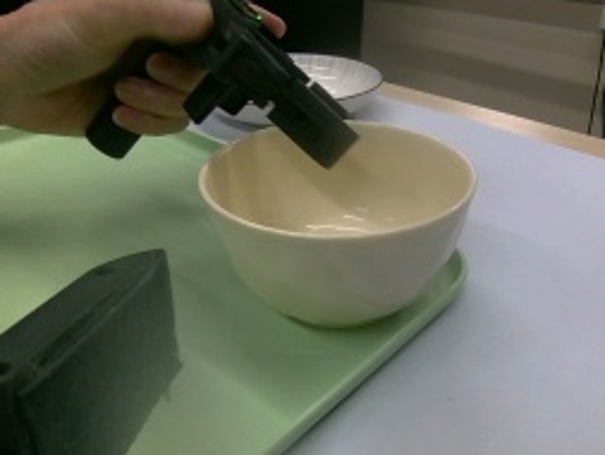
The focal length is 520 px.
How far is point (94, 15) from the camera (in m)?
0.24
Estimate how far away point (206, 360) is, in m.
0.22
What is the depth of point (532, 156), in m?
0.41
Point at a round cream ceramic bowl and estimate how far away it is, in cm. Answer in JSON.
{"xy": [340, 219], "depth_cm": 29.4}
